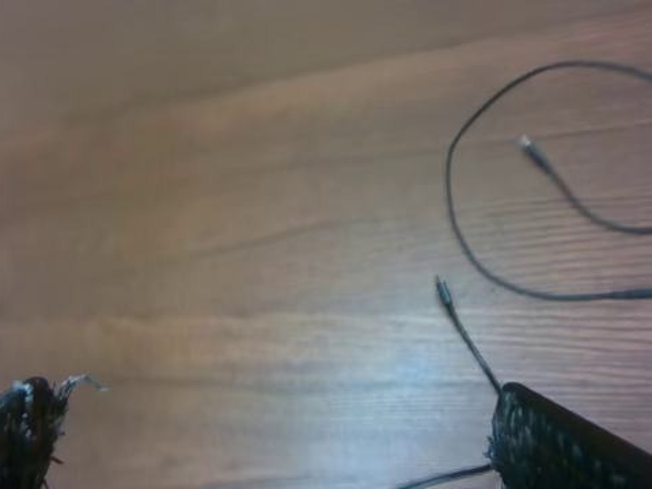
The camera's distance to the point at (264, 156) is greater than its distance to the point at (303, 294) by 98 millimetres.
distance from the point at (215, 241) to the point at (232, 378) is roughly 184 millimetres
The point at (303, 294) lies at a distance from the point at (264, 156) of about 217 millimetres.
Seen from the camera, the point at (439, 72) lies at a depth of 613 millimetres.
The range from the camera to the point at (461, 295) is 486 millimetres.
The point at (215, 241) sits 584 millimetres from the camera.
The point at (232, 378) has a depth from the camera of 502 millimetres.
